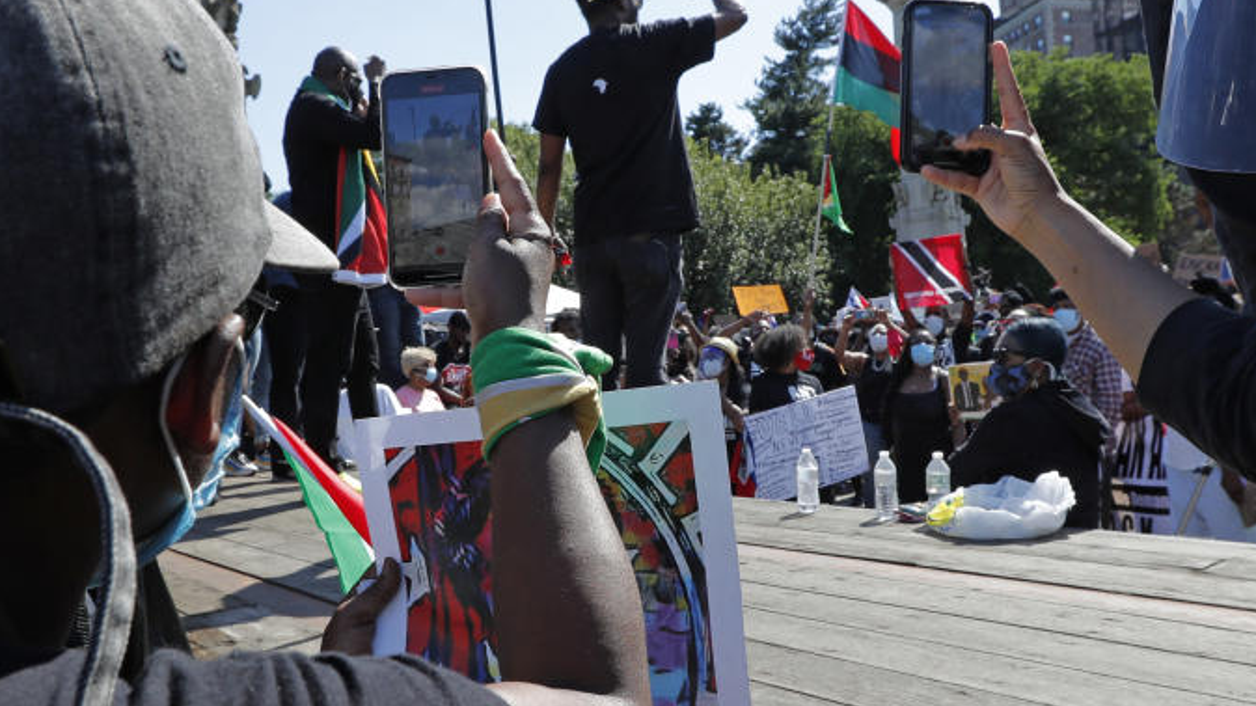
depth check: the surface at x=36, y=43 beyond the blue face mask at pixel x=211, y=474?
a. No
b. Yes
a
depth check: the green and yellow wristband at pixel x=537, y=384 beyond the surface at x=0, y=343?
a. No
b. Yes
b
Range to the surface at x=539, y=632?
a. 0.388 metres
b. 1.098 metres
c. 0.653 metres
c
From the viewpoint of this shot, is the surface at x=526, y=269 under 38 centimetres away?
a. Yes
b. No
b
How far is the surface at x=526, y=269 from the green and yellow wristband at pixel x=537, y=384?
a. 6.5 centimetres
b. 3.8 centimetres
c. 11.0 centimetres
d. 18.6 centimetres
c
